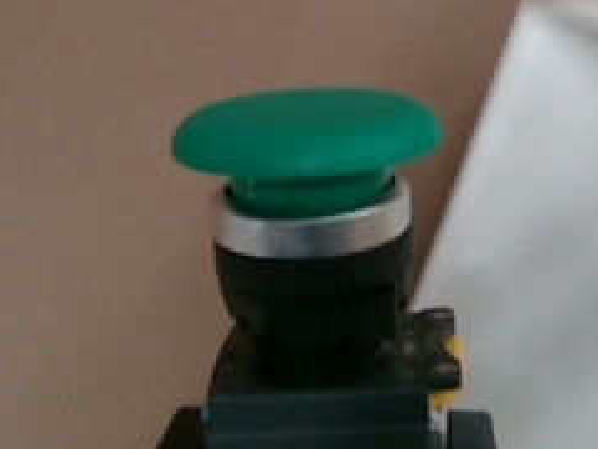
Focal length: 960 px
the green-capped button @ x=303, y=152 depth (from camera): 13.8 centimetres
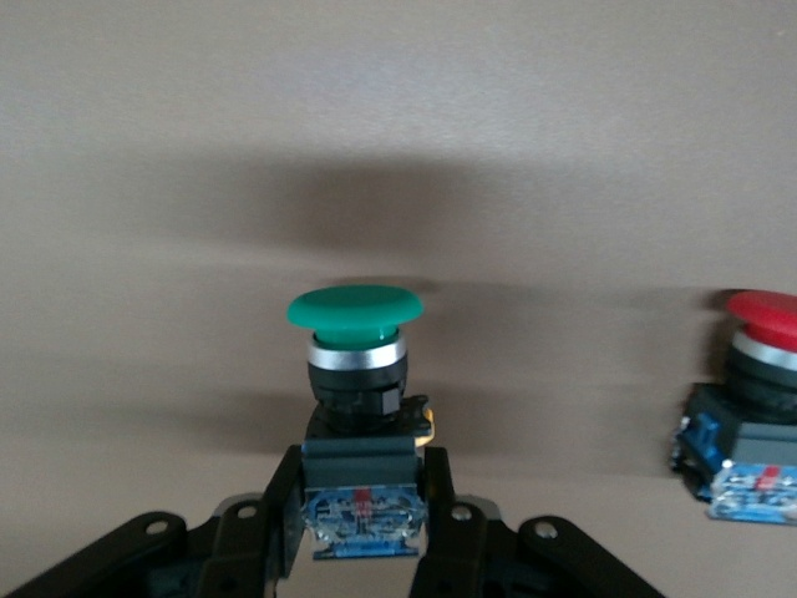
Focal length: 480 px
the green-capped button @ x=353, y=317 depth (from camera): 13.8 centimetres
